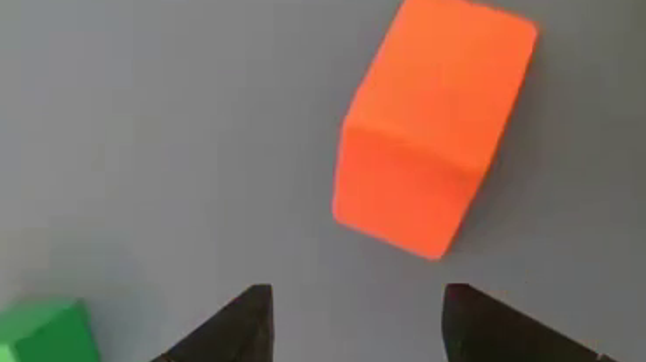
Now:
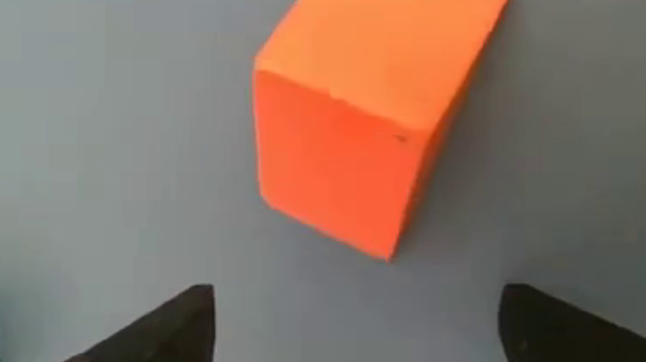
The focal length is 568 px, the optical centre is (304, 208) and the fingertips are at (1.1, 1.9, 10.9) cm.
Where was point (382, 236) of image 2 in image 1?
[435, 246]
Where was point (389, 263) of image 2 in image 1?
[436, 264]
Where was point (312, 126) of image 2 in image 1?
[387, 166]
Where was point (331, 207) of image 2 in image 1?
[395, 223]
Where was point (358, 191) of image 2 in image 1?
[420, 212]
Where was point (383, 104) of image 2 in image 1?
[442, 149]
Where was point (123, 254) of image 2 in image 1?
[207, 266]
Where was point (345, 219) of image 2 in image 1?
[406, 232]
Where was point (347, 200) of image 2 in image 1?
[410, 218]
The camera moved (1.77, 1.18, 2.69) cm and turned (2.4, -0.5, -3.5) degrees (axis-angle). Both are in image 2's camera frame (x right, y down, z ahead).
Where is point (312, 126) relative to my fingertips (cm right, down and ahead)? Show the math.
Same point in image 1: (387, 166)
Lens distortion: small
With the camera's turn undone = (387, 166) rotated by (-2.4, 0.5, 3.5) degrees = (394, 195)
Parallax in x = 394 - 312 = 82 px
Pixels from centre = 394 - 304 = 90 px
Depth = (focal length * move right - pixels from centre * move ahead) / parallax = (568 * 1.77 - 90 * 2.69) / 82 = (1005.36 - 242.1) / 82 = 763.26 / 82 = 9.3 cm
Right of the camera = (x - centre x) * depth / focal length = (312 - 304) * 9.3 / 568 = 0.1 cm
Down from the camera = (y - centre y) * depth / focal length = (126 - 208) * 9.3 / 568 = -1.3 cm
Offset = (right, down, depth) - fingertips = (0.1, -1.3, 9.3) - (1.1, 1.9, 10.9) = (-1.0, -3.2, -1.6) cm
Between the fingers? no
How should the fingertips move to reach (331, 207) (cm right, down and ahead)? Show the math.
Same point in image 1: (395, 223)
Lens distortion: small
With the camera's turn undone = (395, 223) rotated by (-2.4, 0.5, 3.5) degrees = (398, 253)
Parallax in x = 398 - 331 = 67 px
Pixels from centre = 398 - 304 = 94 px
Depth = (focal length * move right - pixels from centre * move ahead) / parallax = (568 * 1.77 - 94 * 2.69) / 67 = (1005.36 - 252.86) / 67 = 752.5 / 67 = 11.2 cm
Right of the camera = (x - centre x) * depth / focal length = (331 - 304) * 11.2 / 568 = 0.5 cm
Down from the camera = (y - centre y) * depth / focal length = (207 - 208) * 11.2 / 568 = 0.0 cm
Offset = (right, down, depth) - fingertips = (0.5, 0.0, 11.2) - (1.1, 1.9, 10.9) = (-0.6, -1.9, 0.3) cm
Between the fingers? maybe
